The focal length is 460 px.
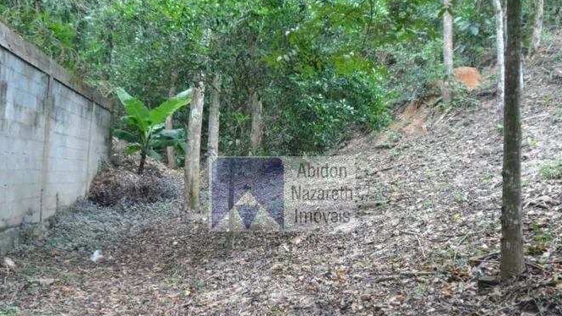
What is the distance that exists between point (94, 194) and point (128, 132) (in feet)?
7.27

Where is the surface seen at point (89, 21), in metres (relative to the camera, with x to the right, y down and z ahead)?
(-4.12, -2.92, 9.83)

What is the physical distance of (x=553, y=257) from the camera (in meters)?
3.60

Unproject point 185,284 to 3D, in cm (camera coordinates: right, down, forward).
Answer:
(-112, 148, 533)

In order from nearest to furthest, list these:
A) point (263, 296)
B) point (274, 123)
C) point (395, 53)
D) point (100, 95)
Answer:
point (263, 296), point (274, 123), point (100, 95), point (395, 53)

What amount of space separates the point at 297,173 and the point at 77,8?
5824 mm

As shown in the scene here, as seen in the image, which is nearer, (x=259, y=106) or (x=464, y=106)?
(x=259, y=106)

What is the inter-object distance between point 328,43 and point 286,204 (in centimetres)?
286

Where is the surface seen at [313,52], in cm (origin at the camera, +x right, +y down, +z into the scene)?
(36, -114, 509)

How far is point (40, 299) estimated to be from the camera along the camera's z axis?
15.4 feet

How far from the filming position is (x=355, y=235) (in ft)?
19.4

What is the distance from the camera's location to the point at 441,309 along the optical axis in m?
3.43

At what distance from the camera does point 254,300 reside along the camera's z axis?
178 inches

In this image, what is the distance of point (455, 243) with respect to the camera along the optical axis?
4545 millimetres

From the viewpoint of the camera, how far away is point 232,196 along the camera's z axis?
6.28m

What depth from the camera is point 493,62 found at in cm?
1148

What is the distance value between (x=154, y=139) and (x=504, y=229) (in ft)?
28.7

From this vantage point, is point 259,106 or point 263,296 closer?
point 263,296

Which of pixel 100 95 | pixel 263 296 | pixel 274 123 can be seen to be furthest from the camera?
pixel 100 95

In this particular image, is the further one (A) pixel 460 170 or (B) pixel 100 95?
(B) pixel 100 95

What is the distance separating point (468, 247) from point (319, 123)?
3.13 metres

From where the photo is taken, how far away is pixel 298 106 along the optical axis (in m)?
6.64

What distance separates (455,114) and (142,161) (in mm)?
7203
